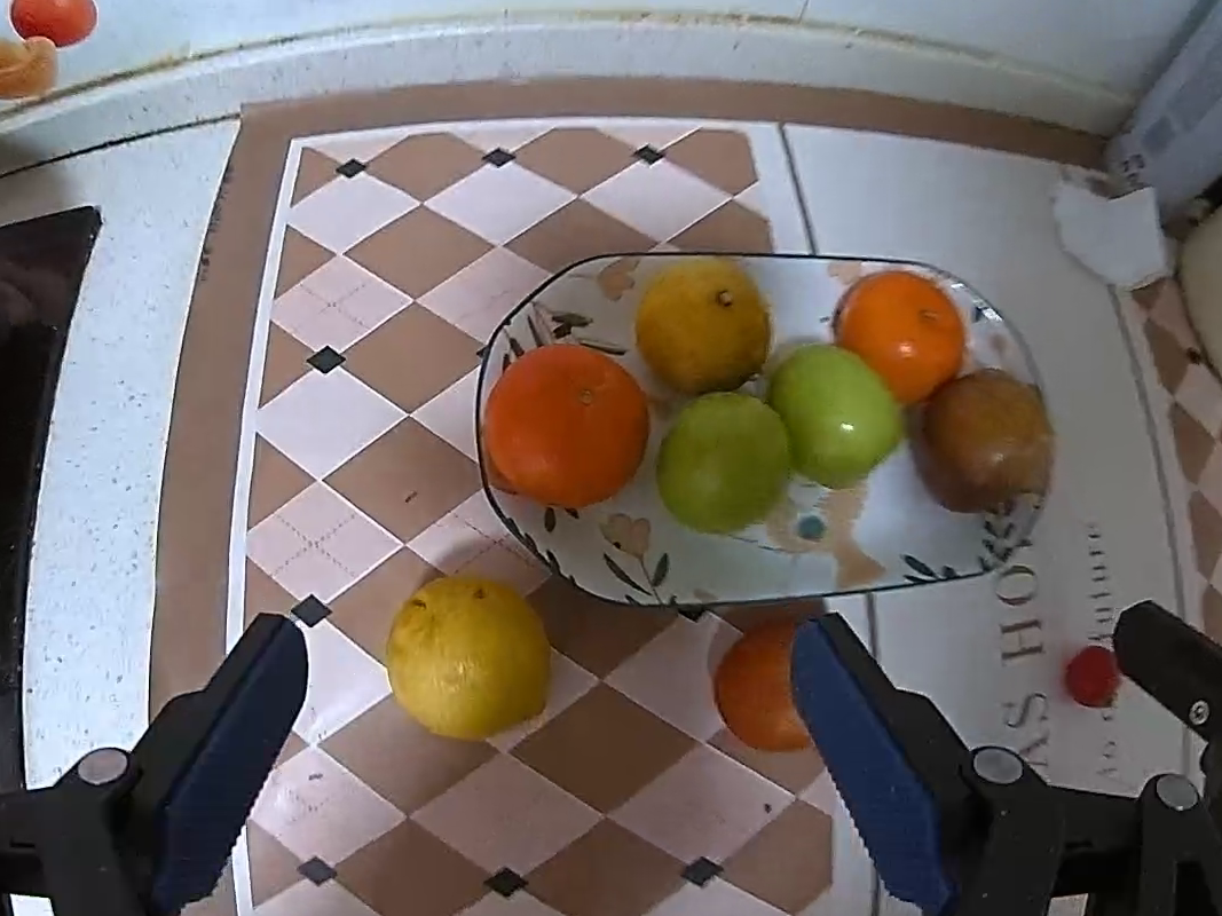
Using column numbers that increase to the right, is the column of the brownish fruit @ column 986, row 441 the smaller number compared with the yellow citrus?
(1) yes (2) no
(2)
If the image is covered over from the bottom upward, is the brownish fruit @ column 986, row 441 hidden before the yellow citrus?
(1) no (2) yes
(1)
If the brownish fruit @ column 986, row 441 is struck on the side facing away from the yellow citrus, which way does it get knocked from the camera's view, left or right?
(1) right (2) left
(2)
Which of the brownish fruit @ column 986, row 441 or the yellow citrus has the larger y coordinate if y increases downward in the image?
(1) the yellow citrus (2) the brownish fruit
(1)
